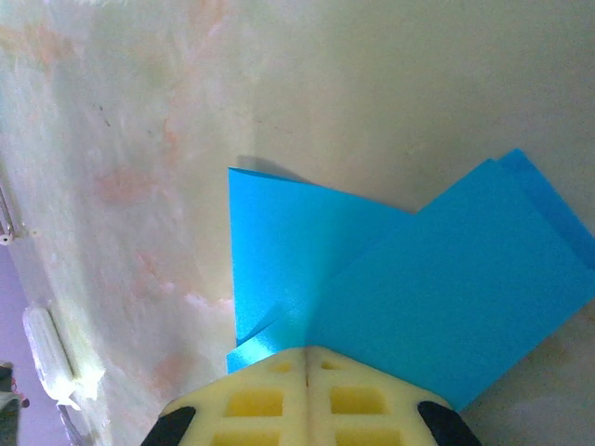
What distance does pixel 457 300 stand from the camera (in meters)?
0.06

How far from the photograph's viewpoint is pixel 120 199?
15.9 centimetres

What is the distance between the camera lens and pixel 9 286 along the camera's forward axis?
1.878ft

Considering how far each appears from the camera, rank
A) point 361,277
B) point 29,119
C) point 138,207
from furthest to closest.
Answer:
point 29,119 → point 138,207 → point 361,277

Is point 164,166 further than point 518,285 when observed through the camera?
Yes

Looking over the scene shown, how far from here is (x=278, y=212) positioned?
86 mm

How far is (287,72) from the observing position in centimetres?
7.5

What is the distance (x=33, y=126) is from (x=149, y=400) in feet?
0.62

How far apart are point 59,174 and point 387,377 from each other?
22.9cm

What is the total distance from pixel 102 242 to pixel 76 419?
0.44 meters

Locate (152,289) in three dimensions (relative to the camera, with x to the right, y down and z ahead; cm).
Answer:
(-6.6, 2.9, 16.1)

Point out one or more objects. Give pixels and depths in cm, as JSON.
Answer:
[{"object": "paper", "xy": [372, 269], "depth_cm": 7.1}]

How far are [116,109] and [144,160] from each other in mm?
25

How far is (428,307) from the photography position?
0.213 feet

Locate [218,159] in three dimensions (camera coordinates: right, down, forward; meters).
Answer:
(-0.023, -0.018, 0.101)

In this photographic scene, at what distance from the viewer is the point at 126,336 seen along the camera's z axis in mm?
211

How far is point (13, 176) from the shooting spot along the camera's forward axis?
12.97 inches

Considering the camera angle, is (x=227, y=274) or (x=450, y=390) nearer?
(x=450, y=390)
